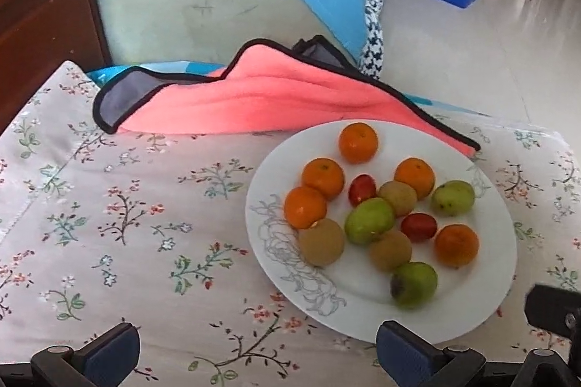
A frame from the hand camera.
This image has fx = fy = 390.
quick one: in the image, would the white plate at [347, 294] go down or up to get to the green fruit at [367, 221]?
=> Up.
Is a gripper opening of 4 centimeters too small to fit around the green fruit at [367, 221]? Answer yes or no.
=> No.
